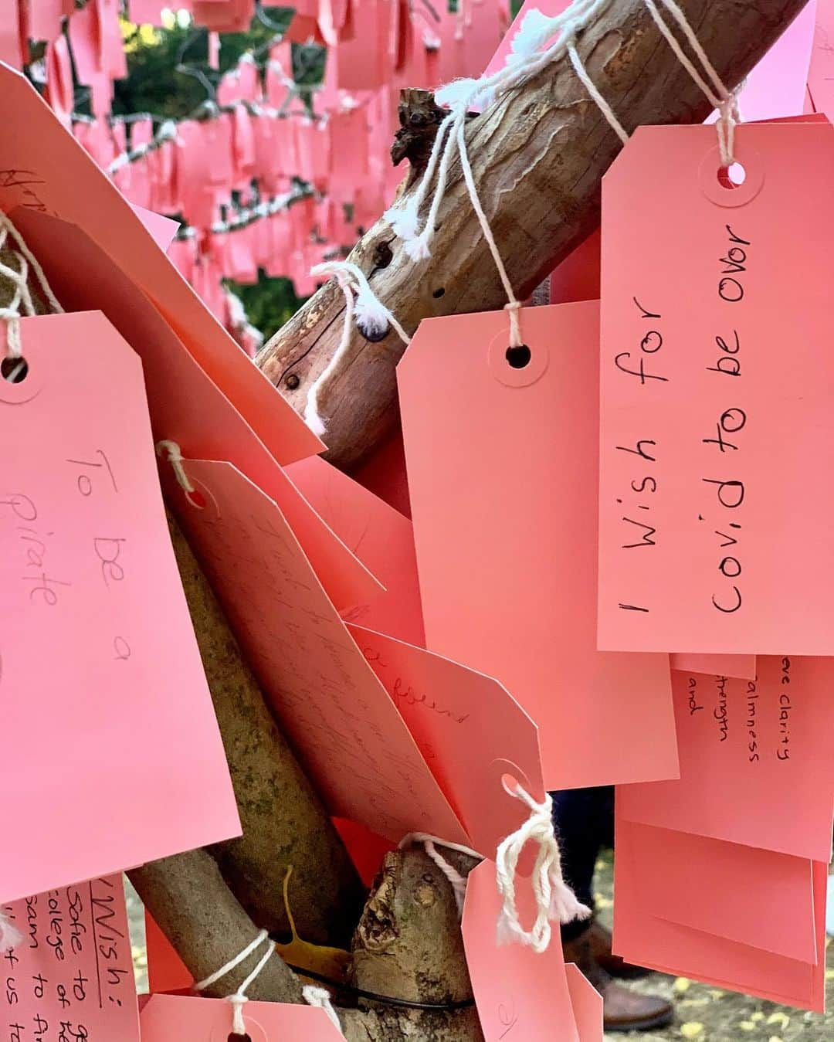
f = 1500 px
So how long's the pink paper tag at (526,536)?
Physically, the pink paper tag at (526,536) is about 122 mm in length.

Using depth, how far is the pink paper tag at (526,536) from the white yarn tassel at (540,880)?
The distance from the pink paper tag at (526,536) to the white yarn tassel at (540,880) is 85 mm.

